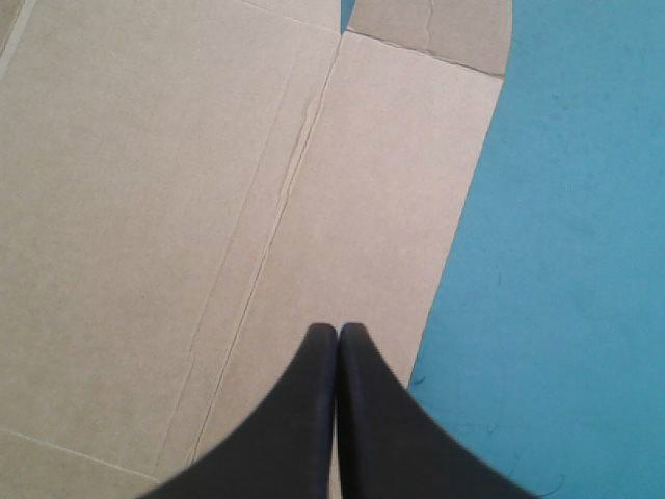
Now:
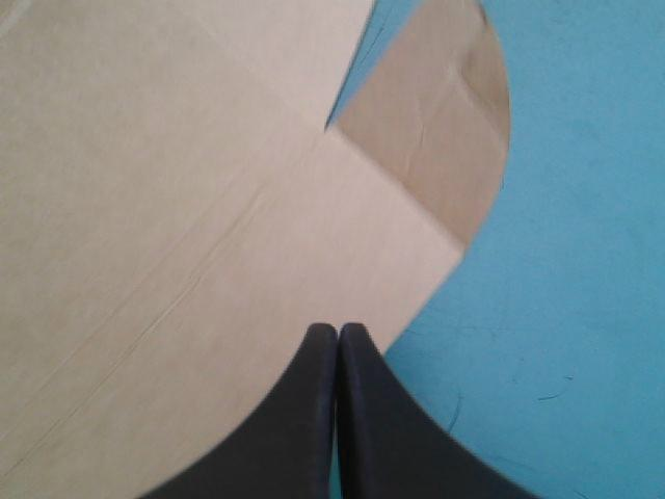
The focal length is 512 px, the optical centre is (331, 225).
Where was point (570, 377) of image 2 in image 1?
[565, 477]
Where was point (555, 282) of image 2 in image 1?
[551, 381]
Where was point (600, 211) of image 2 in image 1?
[595, 309]
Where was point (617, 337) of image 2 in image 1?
[611, 437]
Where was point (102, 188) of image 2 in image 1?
[106, 287]
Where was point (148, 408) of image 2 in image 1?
out of view
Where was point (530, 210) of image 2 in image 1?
[526, 308]
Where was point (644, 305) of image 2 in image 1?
[638, 404]
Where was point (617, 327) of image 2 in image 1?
[611, 427]
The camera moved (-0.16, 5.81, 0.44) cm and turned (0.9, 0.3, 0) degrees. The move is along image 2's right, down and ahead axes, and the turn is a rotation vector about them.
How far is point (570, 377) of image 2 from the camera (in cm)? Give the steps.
Match in image 1: (565, 477)
Lens distortion: small
Without the rotation = (565, 477) rotated by (-0.9, -0.3, 0) degrees = (564, 486)
Disparity in y = 486 − 377 = 109 px
Pixels from centre = 486 − 225 = 261 px
Depth = (focal length × move down − pixels from centre × move ahead) / disparity = (512 × 5.81 − 261 × 0.44) / 109 = (2974.72 − 114.84) / 109 = 2859.88 / 109 = 26.2 cm
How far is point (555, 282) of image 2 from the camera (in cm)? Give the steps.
Match in image 1: (551, 381)
Lens distortion: small
Without the rotation = (551, 381) rotated by (-0.9, -0.3, 0) degrees = (549, 389)
Disparity in y = 389 − 282 = 107 px
Pixels from centre = 389 − 225 = 164 px
Depth = (focal length × move down − pixels from centre × move ahead) / disparity = (512 × 5.81 − 164 × 0.44) / 107 = (2974.72 − 72.16) / 107 = 2902.56 / 107 = 27.1 cm
